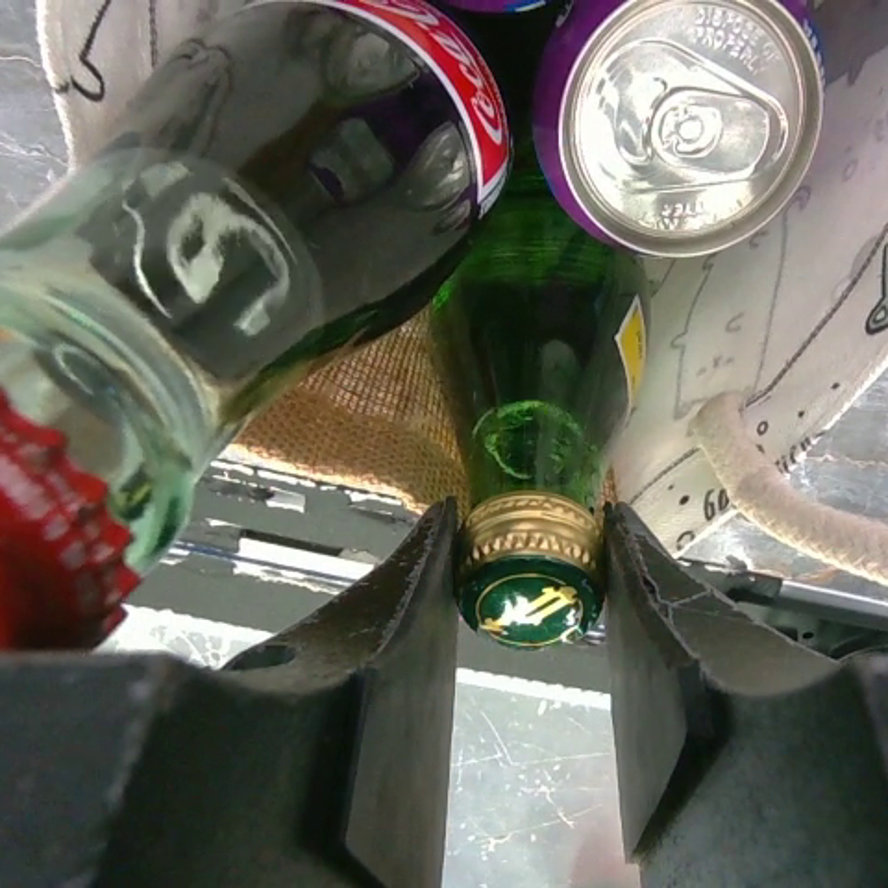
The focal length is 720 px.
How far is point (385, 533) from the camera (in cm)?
36.8
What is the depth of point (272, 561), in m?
0.381
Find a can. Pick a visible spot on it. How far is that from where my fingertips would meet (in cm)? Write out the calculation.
Where the fingertips would meet: at (534, 528), depth ≈ 14.9 cm
Can: at (689, 100), depth ≈ 14.7 cm
Ahead = object depth - fingertip depth = 14.7 - 14.9 = -0.2 cm
Right of the fingertips ≈ 3.2 cm
Down from the fingertips ≈ -8.7 cm
Total distance = √(ahead² + right² + down²) = √((-0.2)² + 3.2² + (-8.7)²) = 9.3 cm
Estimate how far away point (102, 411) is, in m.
0.069
